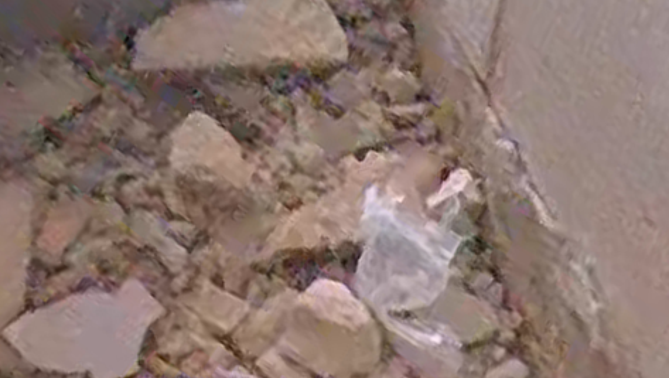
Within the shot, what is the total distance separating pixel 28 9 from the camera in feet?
2.751

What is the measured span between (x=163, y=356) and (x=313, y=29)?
12.85 inches

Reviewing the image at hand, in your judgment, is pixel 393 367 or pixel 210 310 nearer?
pixel 393 367

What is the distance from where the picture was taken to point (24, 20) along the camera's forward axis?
0.840 metres

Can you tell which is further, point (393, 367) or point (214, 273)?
point (214, 273)

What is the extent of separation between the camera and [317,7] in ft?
3.100

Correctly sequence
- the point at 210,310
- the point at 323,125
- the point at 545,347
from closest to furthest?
the point at 545,347 → the point at 210,310 → the point at 323,125

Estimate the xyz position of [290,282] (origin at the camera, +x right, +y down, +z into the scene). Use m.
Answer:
(-0.032, 0.068, 0.796)

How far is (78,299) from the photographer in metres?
0.772

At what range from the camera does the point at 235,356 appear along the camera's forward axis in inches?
30.16

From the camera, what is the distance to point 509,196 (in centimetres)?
77.8

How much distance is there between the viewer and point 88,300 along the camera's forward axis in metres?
0.773

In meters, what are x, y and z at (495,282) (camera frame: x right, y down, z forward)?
(0.115, 0.066, 0.779)

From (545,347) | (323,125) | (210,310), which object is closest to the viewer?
(545,347)

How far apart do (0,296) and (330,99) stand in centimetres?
30.6

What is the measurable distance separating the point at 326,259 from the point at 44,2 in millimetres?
289

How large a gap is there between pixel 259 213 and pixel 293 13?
0.193 meters

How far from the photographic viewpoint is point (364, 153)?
2.900ft

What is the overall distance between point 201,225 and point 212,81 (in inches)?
5.06

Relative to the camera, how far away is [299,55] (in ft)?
3.048

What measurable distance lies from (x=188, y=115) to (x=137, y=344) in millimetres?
209

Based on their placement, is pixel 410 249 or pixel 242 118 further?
pixel 242 118

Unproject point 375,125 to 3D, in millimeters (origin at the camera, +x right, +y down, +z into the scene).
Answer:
(33, -51, 901)
